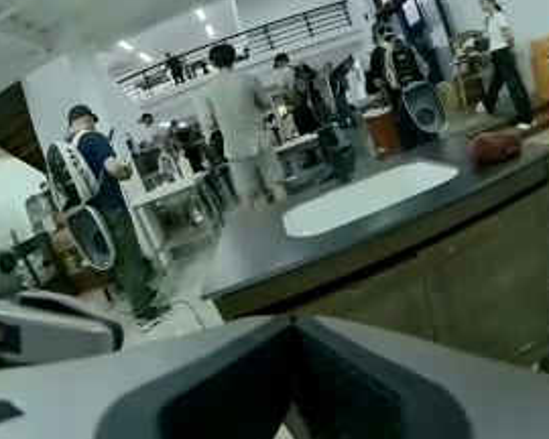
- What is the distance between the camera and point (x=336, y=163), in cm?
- 94.6 cm
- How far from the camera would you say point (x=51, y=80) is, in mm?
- 3154 mm
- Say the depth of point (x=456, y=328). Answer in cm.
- 64.2 cm
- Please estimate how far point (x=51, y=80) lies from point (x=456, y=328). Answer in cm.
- 448.9 cm
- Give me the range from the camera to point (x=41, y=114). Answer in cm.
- 323.5 cm
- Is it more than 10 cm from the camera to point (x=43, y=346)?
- yep
